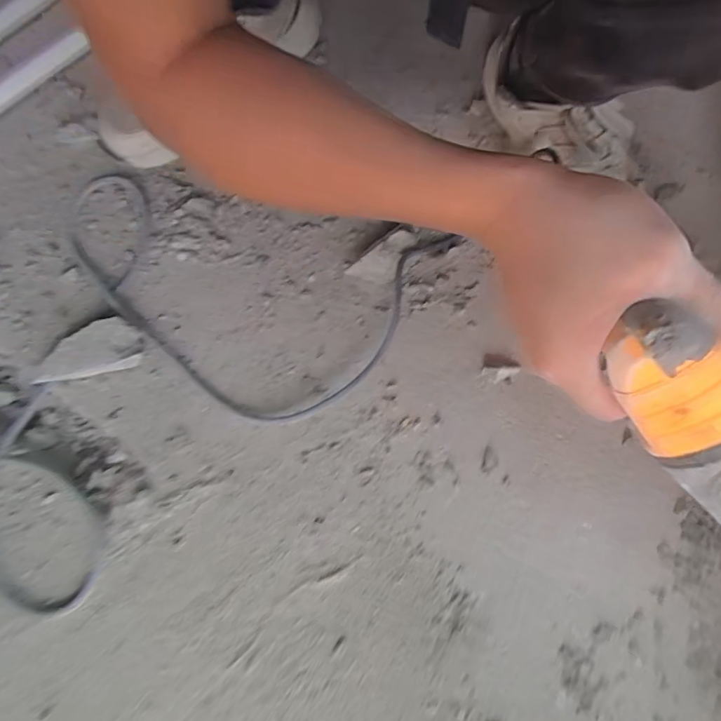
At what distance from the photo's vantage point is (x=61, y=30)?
611 mm

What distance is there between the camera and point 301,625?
1.245ft

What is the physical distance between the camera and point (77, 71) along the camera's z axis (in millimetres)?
562

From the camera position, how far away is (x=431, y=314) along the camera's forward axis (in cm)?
46.5

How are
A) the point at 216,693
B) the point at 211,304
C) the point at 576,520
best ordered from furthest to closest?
the point at 211,304
the point at 576,520
the point at 216,693

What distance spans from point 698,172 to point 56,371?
683mm

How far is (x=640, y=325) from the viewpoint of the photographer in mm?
197

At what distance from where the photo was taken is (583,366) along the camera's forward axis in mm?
215

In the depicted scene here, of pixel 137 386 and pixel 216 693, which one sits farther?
pixel 137 386

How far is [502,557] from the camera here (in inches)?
15.55

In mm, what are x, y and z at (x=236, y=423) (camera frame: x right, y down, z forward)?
(-111, 56, 429)

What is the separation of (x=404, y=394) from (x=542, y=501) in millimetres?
149

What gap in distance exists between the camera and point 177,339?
453 mm

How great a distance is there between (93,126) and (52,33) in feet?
0.718

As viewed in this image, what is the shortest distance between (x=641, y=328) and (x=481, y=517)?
255 mm

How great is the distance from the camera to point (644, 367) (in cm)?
20.0

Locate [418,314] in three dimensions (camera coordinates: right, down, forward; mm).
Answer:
(56, -45, 464)

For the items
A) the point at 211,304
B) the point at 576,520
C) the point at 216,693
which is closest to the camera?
the point at 216,693

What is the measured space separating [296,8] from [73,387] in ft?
1.504

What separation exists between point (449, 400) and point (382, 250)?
15.5 centimetres

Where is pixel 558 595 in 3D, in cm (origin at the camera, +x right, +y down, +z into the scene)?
(16.1, 19.0, 38.7)

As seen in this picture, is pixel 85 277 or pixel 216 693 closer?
pixel 216 693
